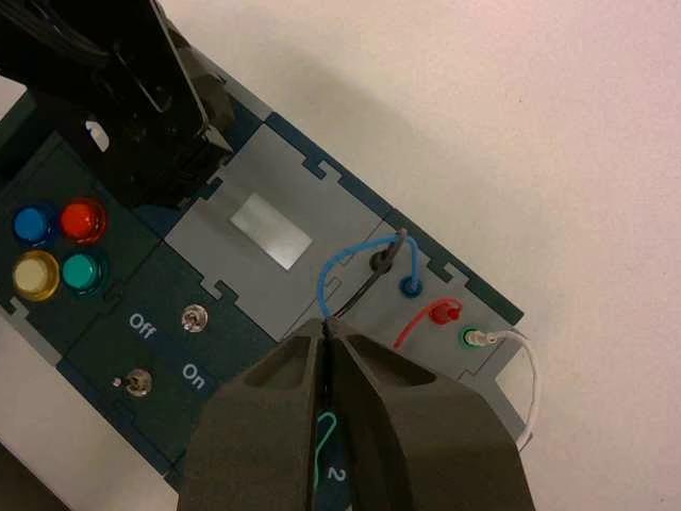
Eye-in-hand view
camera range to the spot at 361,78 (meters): 0.379
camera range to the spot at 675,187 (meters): 0.369
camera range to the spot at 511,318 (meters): 0.274
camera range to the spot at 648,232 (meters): 0.365
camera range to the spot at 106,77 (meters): 0.163
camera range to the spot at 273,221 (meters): 0.281
